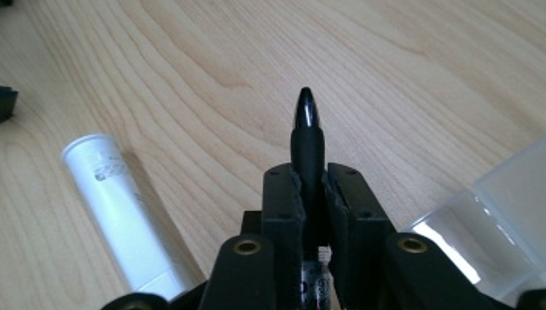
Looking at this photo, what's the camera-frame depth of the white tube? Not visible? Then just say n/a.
15.1 centimeters
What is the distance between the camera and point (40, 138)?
19.3 centimeters
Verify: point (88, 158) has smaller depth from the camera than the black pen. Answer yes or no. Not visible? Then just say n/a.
No
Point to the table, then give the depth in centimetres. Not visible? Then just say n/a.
(433, 67), 20.0 centimeters
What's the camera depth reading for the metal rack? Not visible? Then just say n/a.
n/a
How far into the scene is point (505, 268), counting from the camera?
15.1 centimeters
